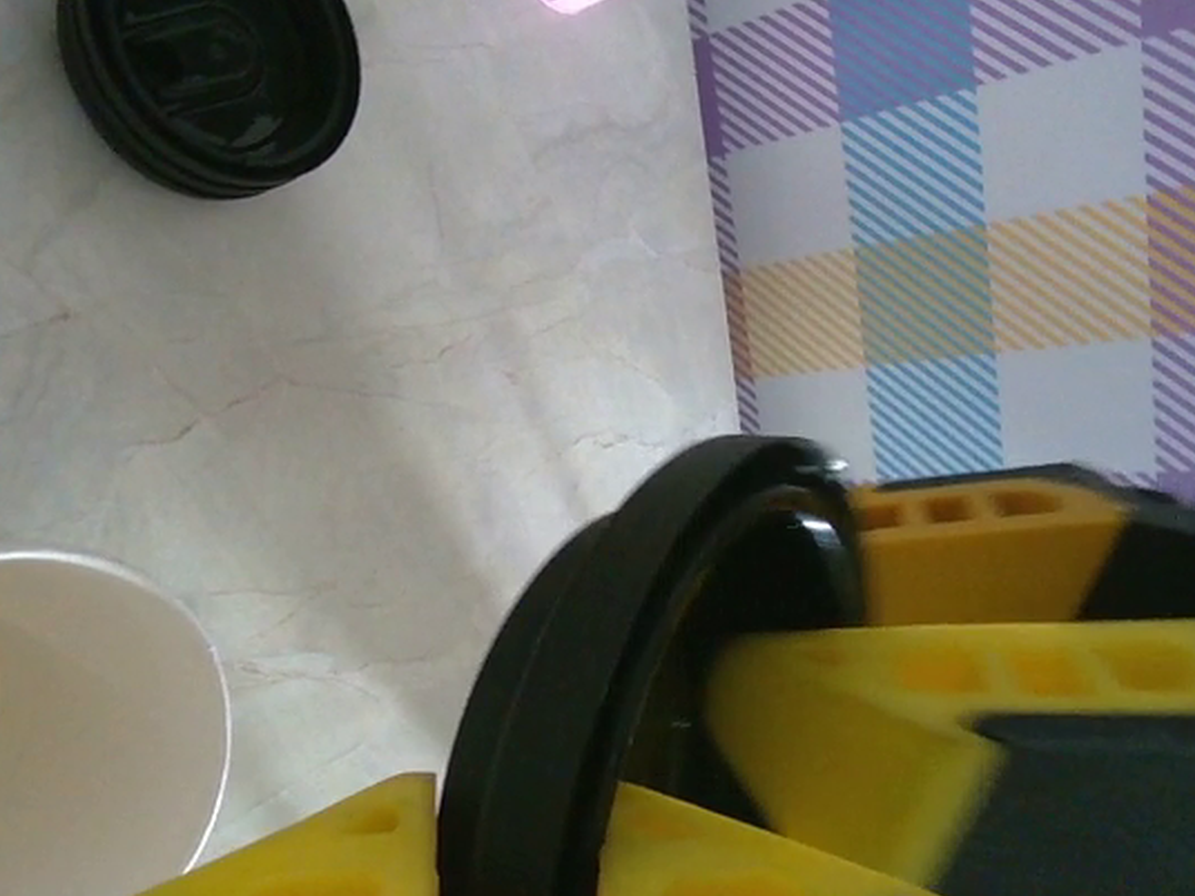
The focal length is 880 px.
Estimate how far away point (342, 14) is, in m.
0.295
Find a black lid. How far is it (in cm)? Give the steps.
Position in the image: (215, 67)
Opposite edges: (70, 78), (360, 78)
Size in the image = 360 - 70 = 290 px
Physical size ~ 9.1 cm
Distance = focal length * physical size / size in the image = 880 * 9.1 / 290 = 27.6 cm
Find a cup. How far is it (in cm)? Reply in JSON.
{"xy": [16, 709], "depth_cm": 24.4}
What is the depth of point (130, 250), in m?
0.293
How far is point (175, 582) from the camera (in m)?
0.305
